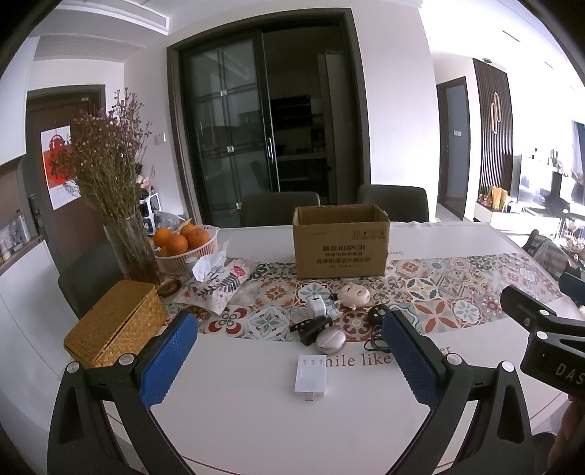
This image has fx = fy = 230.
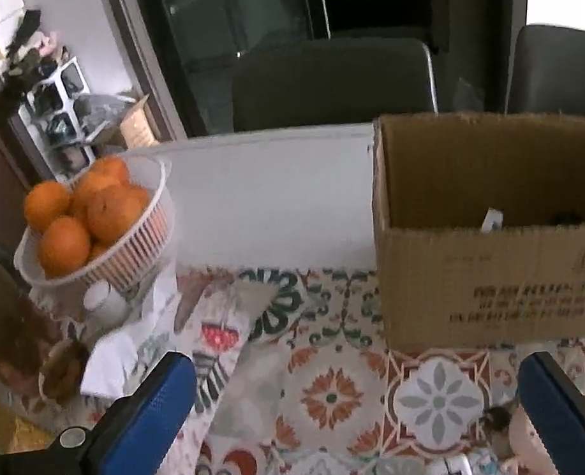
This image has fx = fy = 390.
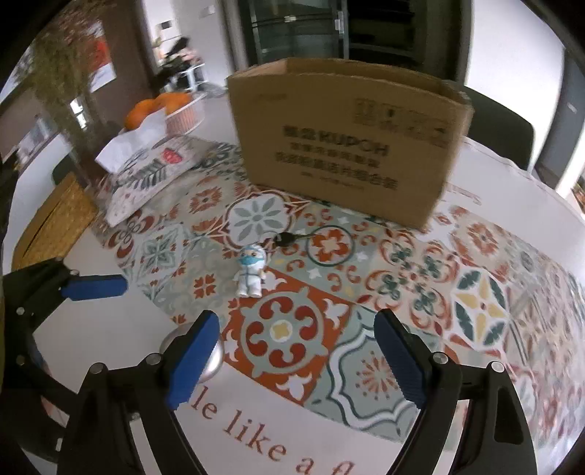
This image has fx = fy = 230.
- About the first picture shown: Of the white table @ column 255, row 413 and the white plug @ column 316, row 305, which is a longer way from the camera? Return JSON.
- {"result": "white plug"}
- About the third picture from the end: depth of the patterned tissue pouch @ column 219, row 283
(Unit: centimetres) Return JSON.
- {"result_cm": 51}
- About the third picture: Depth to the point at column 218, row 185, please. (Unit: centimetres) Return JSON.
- {"result_cm": 31}
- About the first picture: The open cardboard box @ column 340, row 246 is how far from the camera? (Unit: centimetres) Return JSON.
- {"result_cm": 53}
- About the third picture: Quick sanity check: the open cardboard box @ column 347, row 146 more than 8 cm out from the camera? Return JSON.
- {"result": true}
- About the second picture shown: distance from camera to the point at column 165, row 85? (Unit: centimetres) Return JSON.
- {"result_cm": 166}
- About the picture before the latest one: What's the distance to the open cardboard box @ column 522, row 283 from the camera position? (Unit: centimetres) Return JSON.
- {"result_cm": 24}
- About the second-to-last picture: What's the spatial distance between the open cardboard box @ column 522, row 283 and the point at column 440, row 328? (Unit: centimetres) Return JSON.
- {"result_cm": 8}
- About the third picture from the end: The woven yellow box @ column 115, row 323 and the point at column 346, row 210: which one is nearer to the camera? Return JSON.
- {"result": "woven yellow box @ column 115, row 323"}
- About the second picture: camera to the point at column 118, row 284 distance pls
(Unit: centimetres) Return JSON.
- {"result_cm": 45}
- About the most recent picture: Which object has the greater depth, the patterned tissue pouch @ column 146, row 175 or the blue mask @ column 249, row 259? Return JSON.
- {"result": "patterned tissue pouch"}
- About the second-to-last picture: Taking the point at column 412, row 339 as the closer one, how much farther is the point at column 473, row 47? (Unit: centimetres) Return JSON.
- {"result_cm": 104}
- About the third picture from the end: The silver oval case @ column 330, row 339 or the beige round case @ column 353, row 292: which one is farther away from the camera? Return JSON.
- {"result": "beige round case"}
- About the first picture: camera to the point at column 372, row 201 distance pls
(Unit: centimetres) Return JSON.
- {"result_cm": 103}
